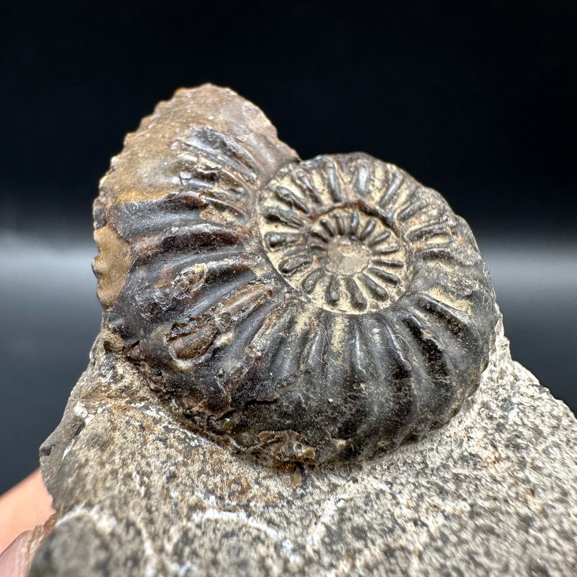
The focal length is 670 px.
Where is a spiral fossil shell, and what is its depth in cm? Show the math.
Position in the image: (287, 286)
Edges: (106, 177), (469, 393)
Apparent span = √((469 - 106)² + (393 - 177)²) = 422 px
True span ≈ 4.5 cm
Depth = focal length · true span / apparent span = 670 · 4.5 / 422 = 7.1 cm
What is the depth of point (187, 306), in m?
0.068
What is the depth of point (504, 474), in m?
0.076
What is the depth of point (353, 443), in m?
0.071
